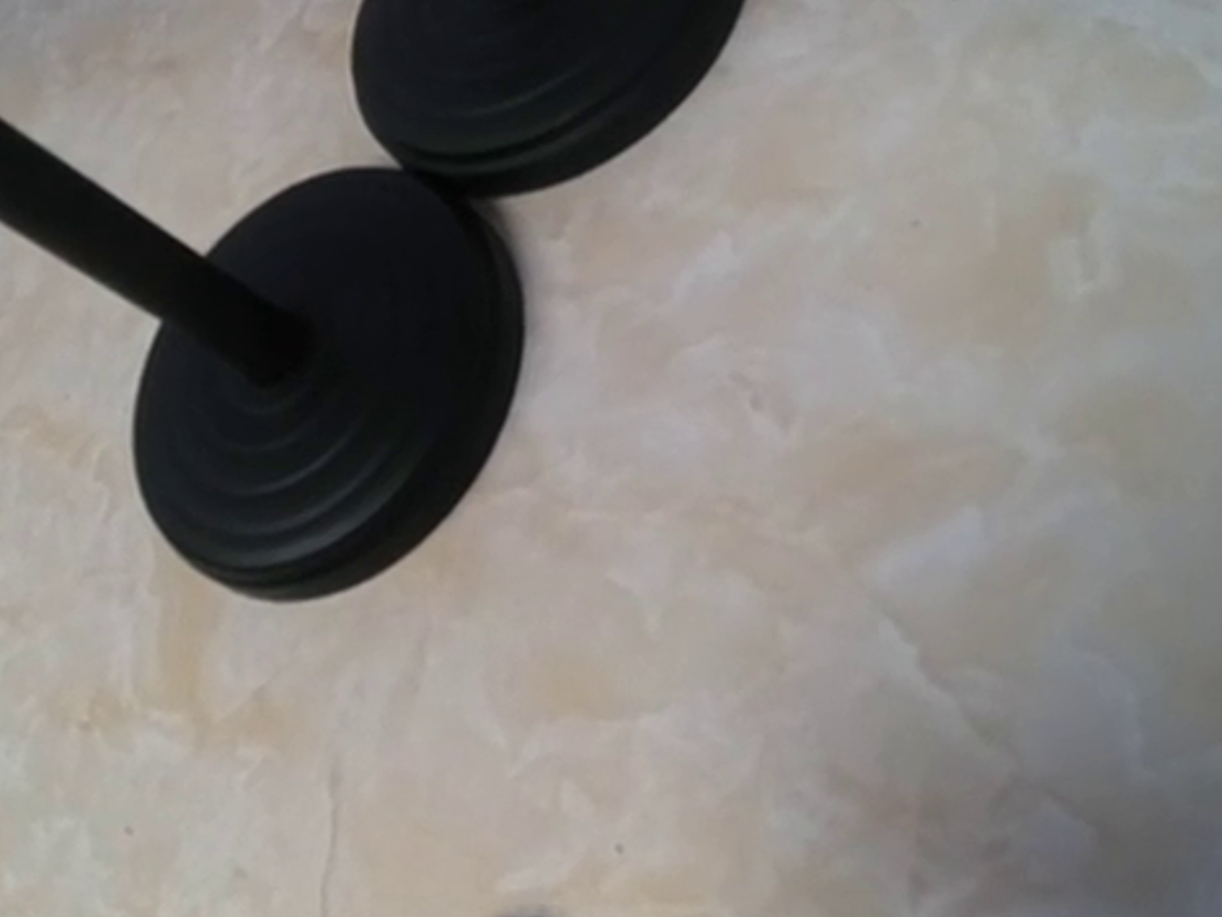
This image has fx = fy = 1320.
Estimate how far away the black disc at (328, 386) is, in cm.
31.3
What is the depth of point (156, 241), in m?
0.27
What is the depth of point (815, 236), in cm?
27.1
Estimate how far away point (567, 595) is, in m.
0.27
